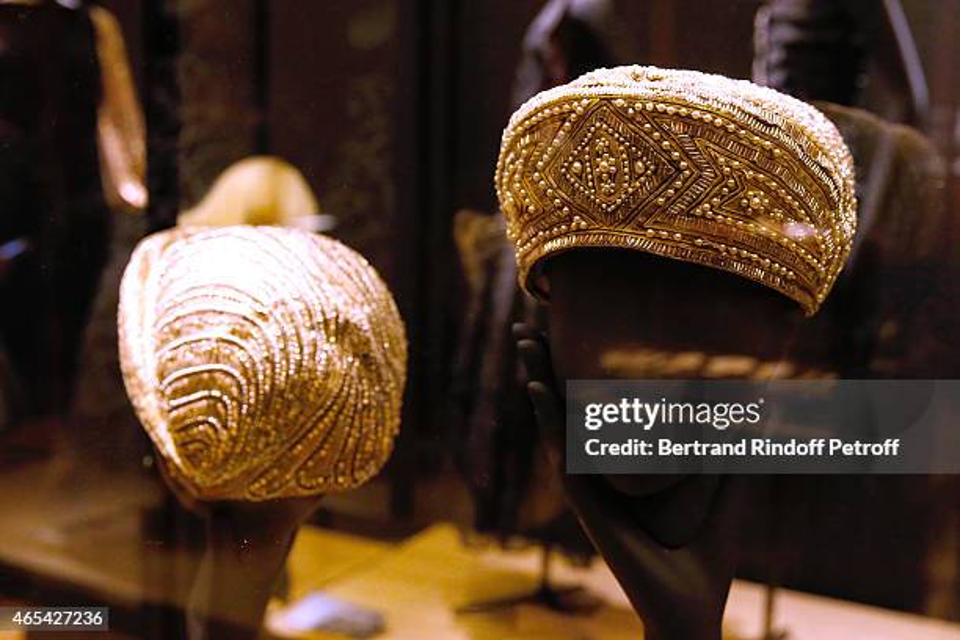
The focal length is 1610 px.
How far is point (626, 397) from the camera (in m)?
0.962
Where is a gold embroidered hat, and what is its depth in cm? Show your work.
Position in the image: (681, 176)
Endpoints: (502, 151), (854, 204)
Span in the image = √((854 - 502)² + (204 - 151)²) = 356 px
Physical span ≈ 20.0 cm
Depth = focal length × physical span / span in the image = 1610 × 20.0 / 356 = 90.4 cm
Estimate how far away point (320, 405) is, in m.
1.043
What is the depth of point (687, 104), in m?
0.891
